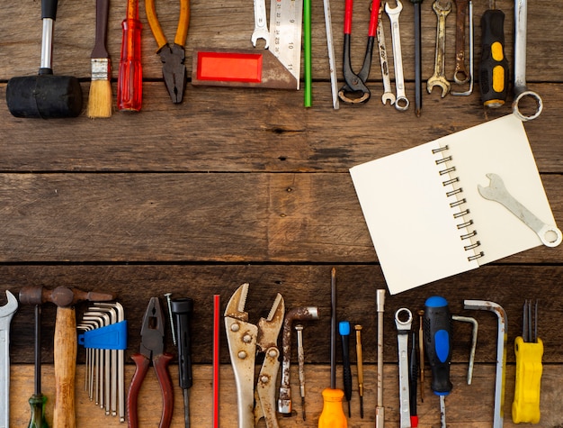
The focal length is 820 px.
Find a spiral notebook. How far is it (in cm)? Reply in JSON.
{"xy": [451, 203], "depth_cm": 94.9}
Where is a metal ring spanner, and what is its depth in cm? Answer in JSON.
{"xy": [384, 64], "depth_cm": 95.7}
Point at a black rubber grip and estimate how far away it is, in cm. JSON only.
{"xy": [493, 59], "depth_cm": 93.3}
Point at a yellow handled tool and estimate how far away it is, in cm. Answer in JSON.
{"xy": [528, 371], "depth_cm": 92.6}
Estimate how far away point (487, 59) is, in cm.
93.7
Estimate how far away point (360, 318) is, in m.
0.948
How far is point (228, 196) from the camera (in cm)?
95.3
